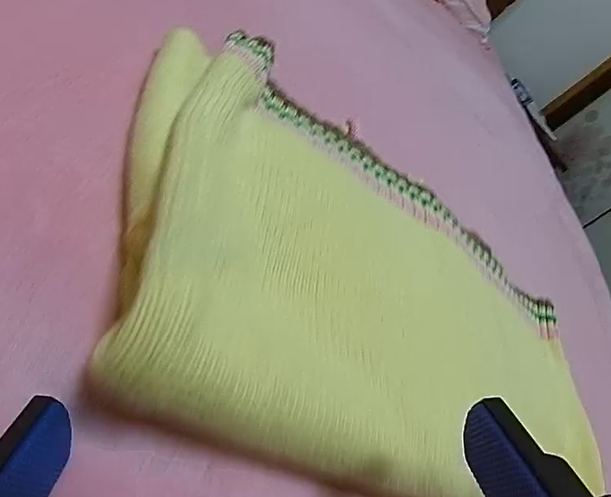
What's the range from the camera to point (124, 160) (inches)? Round it. Answer: 6
What's the range from the camera to point (197, 65) (inches)? Round it. Answer: 8
What's the range from the camera to point (101, 5) (inches)? Round it. Answer: 8
What's the range from the camera to point (584, 385) (inches)? Round it. Answer: 16
What's the range from the camera to point (454, 294) (inches)? Round it. Answer: 10
